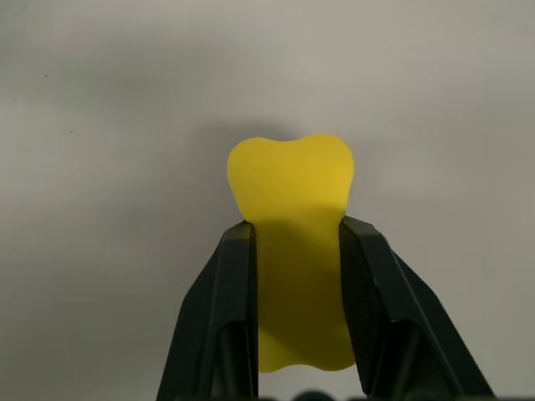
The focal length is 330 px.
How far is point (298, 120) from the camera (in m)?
0.127
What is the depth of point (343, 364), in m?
0.087
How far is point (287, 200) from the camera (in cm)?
9.1
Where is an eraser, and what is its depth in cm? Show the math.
Location: (290, 183)
Edge pixels: (290, 140), (295, 363)
Apparent size = √((295 − 290)² + (363 − 140)²) = 223 px
Actual size ≈ 6.1 cm
Distance from the camera = focal length × actual size / apparent size = 330 × 6.1 / 223 = 9.0 cm
